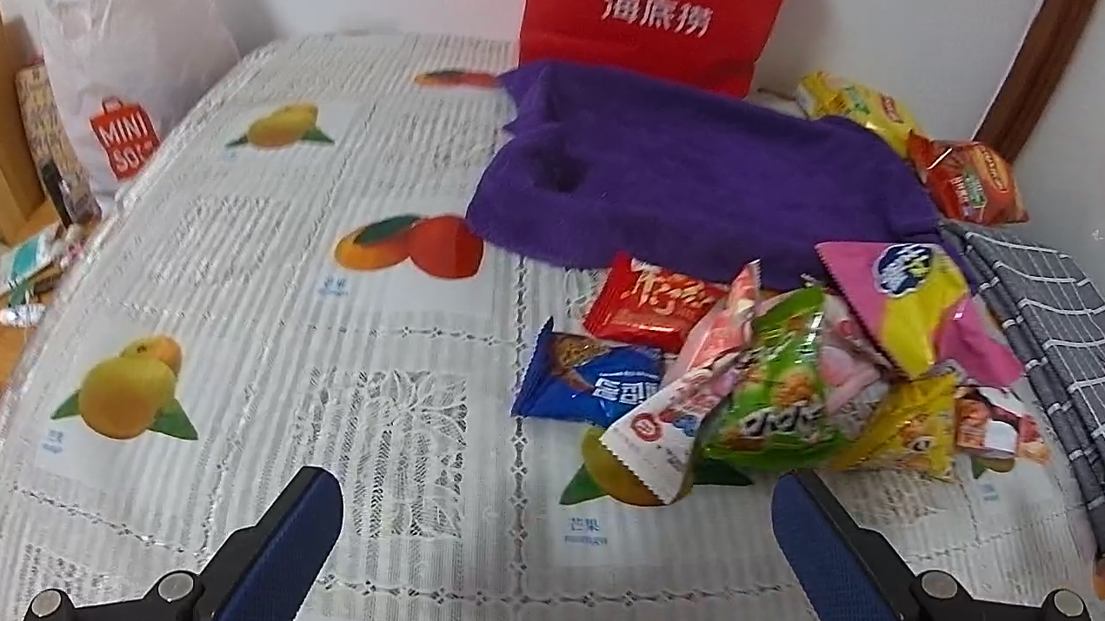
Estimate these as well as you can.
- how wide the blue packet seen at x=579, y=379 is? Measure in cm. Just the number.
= 5.3
